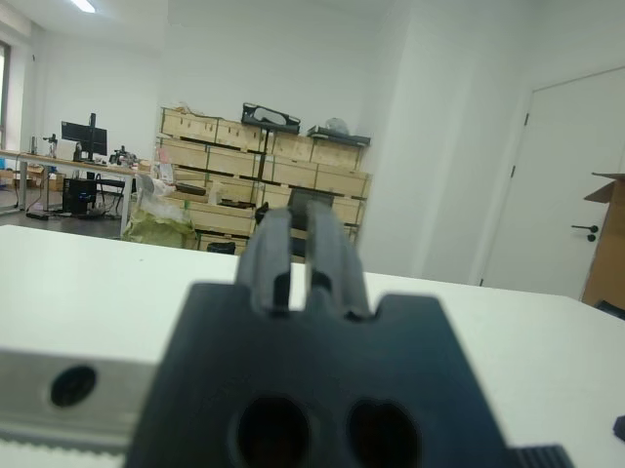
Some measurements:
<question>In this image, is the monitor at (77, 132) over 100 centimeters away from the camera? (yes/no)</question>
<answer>yes</answer>
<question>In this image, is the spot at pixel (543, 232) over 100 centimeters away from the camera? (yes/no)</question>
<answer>yes</answer>
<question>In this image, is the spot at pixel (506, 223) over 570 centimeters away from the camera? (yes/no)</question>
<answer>no</answer>
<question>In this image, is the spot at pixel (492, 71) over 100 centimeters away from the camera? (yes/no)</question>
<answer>yes</answer>
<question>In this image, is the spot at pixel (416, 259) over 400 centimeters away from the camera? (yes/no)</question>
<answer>no</answer>
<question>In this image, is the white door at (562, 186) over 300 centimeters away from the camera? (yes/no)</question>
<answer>no</answer>
